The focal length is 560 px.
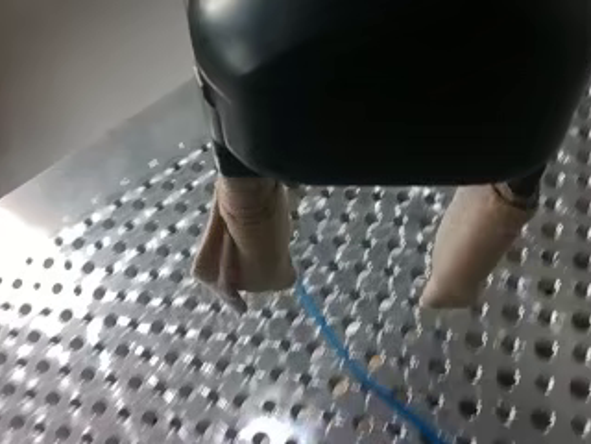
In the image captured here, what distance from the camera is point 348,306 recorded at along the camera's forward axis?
26.3cm

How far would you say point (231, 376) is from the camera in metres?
0.261

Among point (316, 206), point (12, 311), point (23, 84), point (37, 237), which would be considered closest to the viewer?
point (316, 206)

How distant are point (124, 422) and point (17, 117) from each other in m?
1.504

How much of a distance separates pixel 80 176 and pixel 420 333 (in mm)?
236

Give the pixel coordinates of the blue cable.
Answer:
(351, 361)

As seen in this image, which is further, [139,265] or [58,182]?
[58,182]

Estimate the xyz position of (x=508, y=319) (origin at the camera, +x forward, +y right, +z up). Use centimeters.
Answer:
(23.7, 9.2, -4.2)

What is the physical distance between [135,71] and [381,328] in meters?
1.430

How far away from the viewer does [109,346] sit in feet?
0.950

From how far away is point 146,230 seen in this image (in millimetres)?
325

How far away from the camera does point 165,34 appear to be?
157.7 centimetres

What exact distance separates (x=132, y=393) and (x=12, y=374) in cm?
7.3

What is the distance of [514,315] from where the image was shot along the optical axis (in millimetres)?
237

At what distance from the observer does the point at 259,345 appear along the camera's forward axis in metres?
0.266

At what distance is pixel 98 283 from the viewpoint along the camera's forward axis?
313 mm

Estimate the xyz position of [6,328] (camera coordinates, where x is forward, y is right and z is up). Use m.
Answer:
(0.315, -0.156, -0.058)
